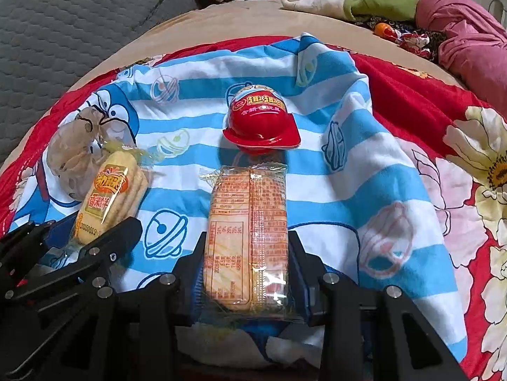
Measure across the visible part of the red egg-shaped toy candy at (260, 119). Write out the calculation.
True size ~ 5.0 cm
Opposite edges: (226, 115), (296, 124)
Apparent size = sqrt((296 - 226)**2 + (124 - 115)**2) = 71 px
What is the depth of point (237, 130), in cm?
14.5
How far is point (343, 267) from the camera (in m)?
0.109
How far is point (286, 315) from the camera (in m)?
0.078
